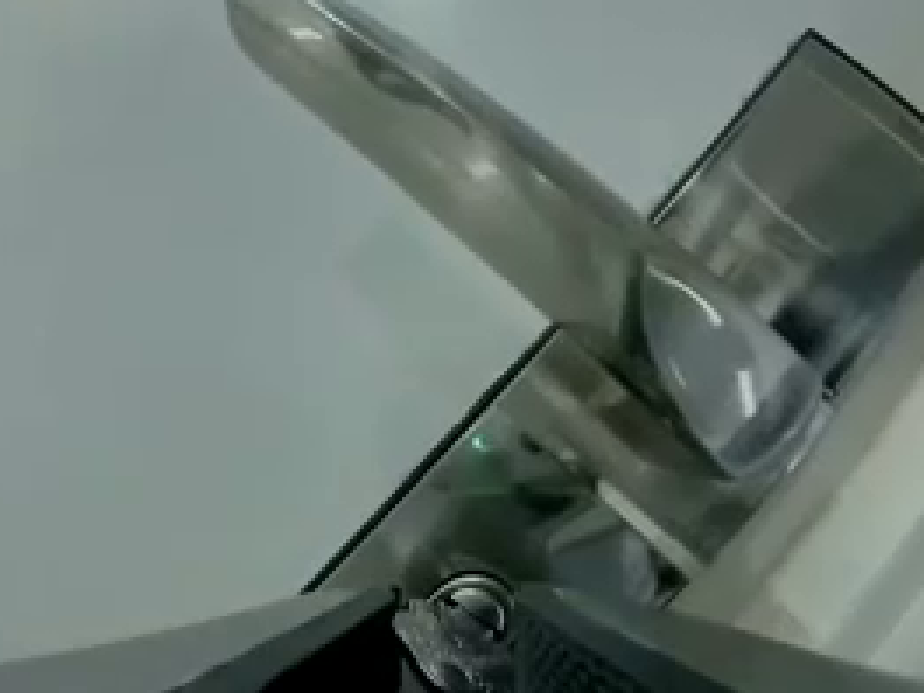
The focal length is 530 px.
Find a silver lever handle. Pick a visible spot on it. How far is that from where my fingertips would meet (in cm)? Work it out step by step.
Where the fingertips would meet: pixel (421, 578), depth ≈ 10.7 cm
Silver lever handle: pixel (666, 327), depth ≈ 6.9 cm
Ahead = object depth - fingertip depth = 6.9 - 10.7 = -3.8 cm
Right of the fingertips ≈ 3.6 cm
Down from the fingertips ≈ -5.3 cm
Straight-line distance = √(ahead² + right² + down²) = √((-3.8)² + 3.6² + (-5.3)²) = 7.4 cm
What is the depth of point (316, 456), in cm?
14.1
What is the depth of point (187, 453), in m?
0.15
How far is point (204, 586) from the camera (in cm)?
13.8
